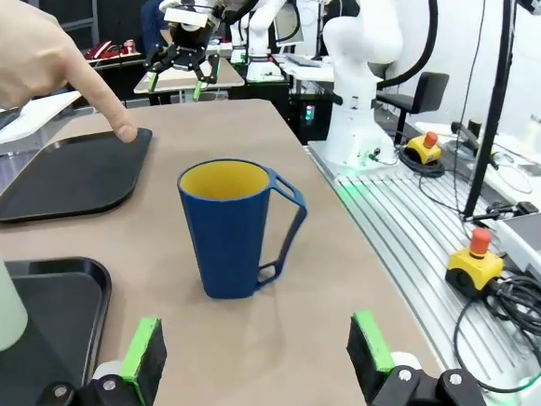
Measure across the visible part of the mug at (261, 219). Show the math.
Actual size ≈ 10.3 cm
Endpoints: (191, 238), (306, 208)
Size in pixels = √((306 - 191)² + (238 - 208)²) = 119 px
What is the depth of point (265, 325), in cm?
29.8
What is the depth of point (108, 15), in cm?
371.7
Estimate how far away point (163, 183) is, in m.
0.52
